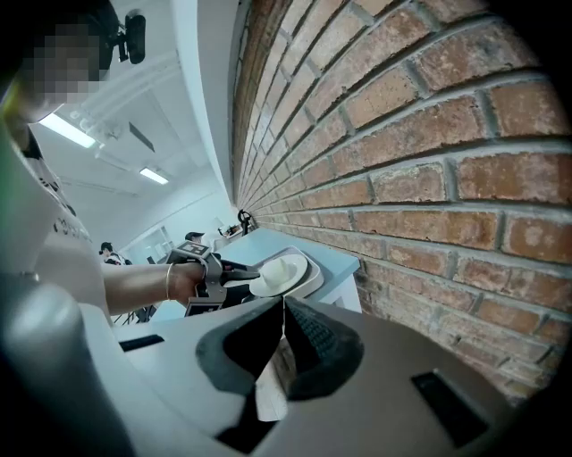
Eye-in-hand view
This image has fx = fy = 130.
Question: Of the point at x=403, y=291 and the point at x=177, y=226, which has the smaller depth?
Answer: the point at x=403, y=291

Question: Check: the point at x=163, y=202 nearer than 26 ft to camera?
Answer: yes

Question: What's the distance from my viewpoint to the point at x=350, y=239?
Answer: 1.0 ft

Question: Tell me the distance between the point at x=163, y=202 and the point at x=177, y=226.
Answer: 3.1 ft

